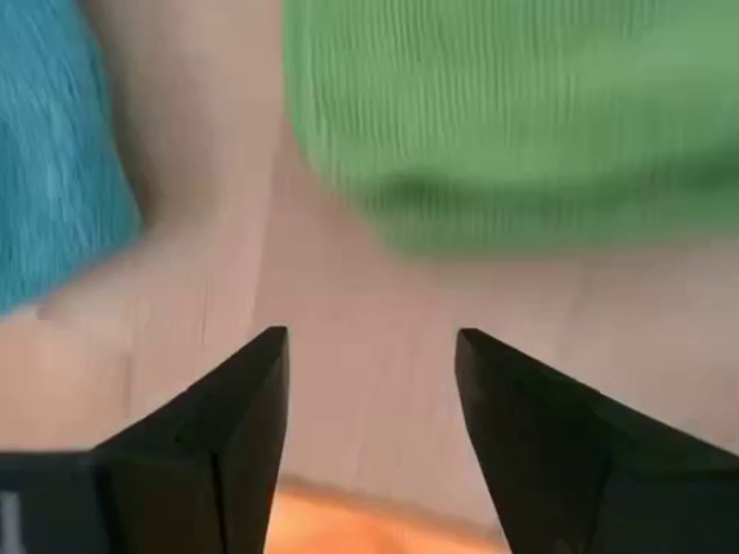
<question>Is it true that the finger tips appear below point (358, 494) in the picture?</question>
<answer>No</answer>
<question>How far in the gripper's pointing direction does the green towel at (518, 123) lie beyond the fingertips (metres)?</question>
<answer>0.035 m</answer>
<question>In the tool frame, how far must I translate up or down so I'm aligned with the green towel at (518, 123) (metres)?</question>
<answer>Up 0.048 m</answer>
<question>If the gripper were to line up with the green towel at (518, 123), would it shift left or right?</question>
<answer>Right</answer>
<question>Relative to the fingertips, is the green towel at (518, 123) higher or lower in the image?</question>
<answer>Higher</answer>
